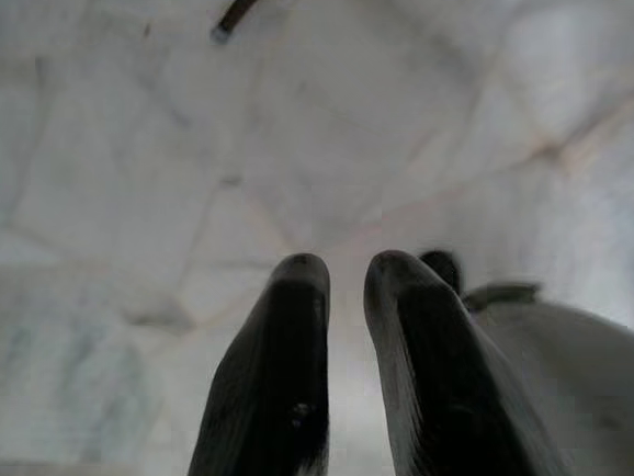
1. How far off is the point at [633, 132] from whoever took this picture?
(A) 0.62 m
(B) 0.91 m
A
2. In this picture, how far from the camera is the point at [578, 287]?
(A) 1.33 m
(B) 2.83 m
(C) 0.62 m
C
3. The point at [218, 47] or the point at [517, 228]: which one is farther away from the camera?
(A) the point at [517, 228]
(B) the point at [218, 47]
B
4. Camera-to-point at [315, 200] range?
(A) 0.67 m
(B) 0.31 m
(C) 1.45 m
A
